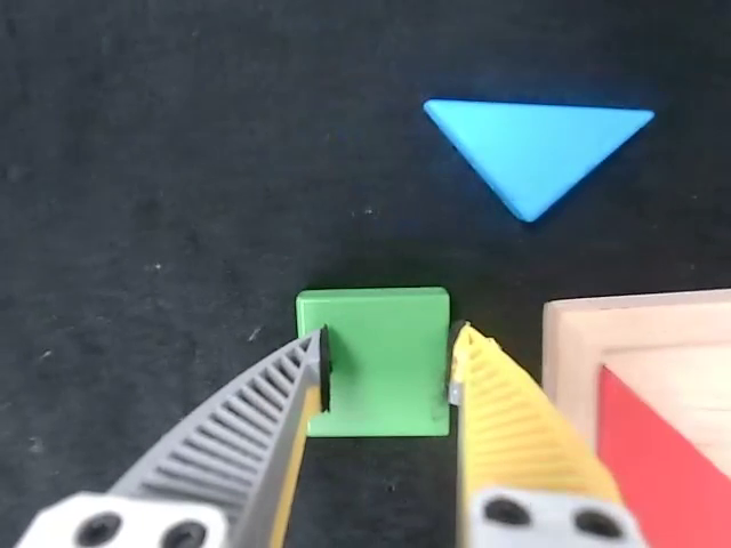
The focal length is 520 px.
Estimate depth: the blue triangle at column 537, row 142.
10.7 cm.
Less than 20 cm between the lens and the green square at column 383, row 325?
Yep.
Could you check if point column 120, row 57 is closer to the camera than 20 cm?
Yep.
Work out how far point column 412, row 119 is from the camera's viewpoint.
11.4 cm.
